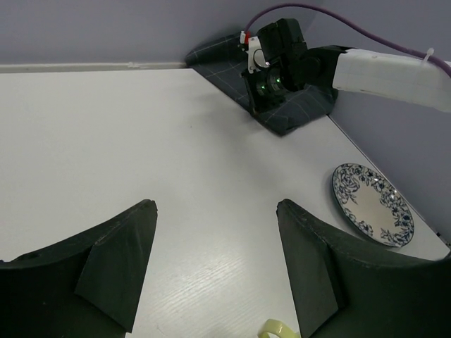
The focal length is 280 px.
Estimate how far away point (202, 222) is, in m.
0.448
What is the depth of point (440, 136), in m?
0.659
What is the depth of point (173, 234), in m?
0.417
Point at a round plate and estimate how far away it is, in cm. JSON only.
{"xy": [373, 204], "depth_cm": 63.2}
